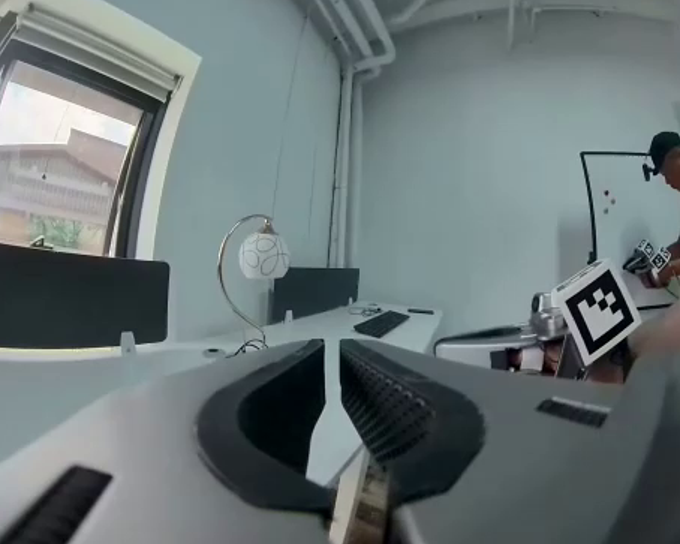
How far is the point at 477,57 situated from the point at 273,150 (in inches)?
74.15

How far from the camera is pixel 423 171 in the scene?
1.454 m

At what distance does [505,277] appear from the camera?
1.293m

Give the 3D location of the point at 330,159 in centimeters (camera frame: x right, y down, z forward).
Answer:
(-6.1, -74.6, 137.8)

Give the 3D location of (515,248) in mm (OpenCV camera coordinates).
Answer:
(1131, -115, 1254)

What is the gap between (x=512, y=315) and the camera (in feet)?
4.209

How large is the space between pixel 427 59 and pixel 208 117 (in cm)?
191.2

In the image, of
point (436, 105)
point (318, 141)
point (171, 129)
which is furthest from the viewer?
point (436, 105)

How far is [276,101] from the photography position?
886mm

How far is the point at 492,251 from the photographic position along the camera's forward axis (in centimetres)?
131.7

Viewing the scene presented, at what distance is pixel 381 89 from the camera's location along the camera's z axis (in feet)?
5.025

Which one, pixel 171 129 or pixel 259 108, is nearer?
pixel 171 129

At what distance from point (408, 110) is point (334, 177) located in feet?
2.796

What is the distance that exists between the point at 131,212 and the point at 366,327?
1055 millimetres

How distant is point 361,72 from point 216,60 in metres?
1.436

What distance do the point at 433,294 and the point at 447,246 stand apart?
0.331m

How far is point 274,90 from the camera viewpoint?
2.827 feet

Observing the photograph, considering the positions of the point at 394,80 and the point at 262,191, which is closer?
the point at 262,191

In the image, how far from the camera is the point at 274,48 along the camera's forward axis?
79.3 cm

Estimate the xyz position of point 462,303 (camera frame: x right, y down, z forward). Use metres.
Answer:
(0.796, 0.224, 1.408)

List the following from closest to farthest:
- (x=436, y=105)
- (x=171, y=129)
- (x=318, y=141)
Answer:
(x=171, y=129), (x=318, y=141), (x=436, y=105)

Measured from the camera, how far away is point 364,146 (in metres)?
1.613

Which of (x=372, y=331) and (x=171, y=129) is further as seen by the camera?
(x=372, y=331)
